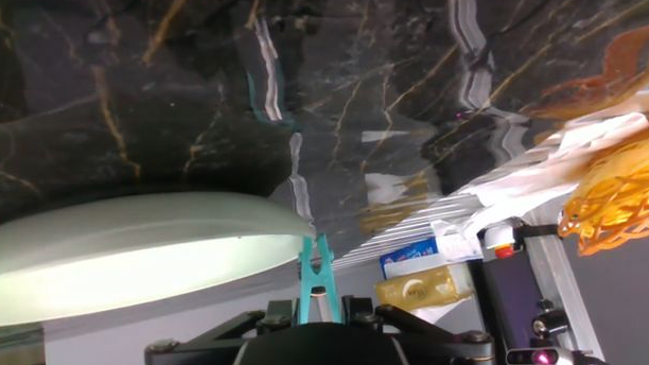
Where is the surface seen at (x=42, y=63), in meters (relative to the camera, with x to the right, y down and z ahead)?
(-0.065, -0.028, 0.112)

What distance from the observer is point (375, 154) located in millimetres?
246

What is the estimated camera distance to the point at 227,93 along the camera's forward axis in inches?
5.78

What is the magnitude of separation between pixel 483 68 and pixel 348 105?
2.00 inches

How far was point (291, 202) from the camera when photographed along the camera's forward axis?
0.300 meters

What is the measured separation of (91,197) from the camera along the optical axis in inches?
8.12

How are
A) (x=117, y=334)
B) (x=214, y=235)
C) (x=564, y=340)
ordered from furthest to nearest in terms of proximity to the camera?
(x=117, y=334), (x=564, y=340), (x=214, y=235)

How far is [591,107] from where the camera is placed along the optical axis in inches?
10.21

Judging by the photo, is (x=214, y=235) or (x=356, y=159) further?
(x=356, y=159)

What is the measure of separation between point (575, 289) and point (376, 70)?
52.8 cm

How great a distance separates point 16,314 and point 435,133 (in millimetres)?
262

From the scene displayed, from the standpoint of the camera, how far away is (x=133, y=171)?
7.45 inches

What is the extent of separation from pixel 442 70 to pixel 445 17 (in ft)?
0.113

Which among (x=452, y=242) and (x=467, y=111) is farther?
(x=452, y=242)

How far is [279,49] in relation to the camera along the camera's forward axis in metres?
0.131

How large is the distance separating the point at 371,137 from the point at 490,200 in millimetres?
267

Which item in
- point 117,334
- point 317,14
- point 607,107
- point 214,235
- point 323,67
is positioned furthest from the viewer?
point 117,334

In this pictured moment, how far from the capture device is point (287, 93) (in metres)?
0.157

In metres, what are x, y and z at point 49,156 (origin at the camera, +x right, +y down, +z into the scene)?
(-0.090, -0.009, 0.159)

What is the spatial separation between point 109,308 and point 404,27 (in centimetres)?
29.1

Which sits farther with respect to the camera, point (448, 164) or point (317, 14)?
point (448, 164)

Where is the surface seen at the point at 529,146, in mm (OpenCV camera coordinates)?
(134, -23, 313)

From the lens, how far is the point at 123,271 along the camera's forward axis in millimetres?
318
